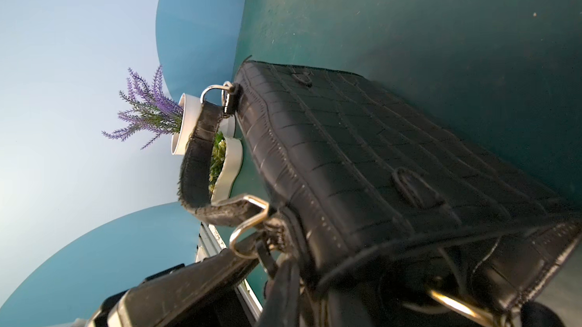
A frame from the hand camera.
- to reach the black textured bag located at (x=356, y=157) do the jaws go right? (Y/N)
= Y
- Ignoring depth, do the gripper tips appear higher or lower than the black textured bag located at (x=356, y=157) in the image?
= lower
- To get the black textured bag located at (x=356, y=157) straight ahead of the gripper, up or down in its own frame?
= up
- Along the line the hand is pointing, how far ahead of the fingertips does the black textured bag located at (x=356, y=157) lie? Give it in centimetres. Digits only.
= 4.2
